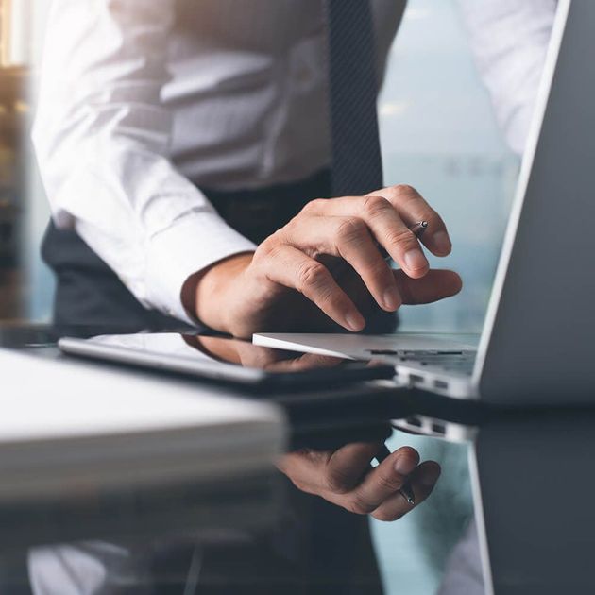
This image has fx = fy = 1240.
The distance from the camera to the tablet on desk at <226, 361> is 78.8 centimeters.
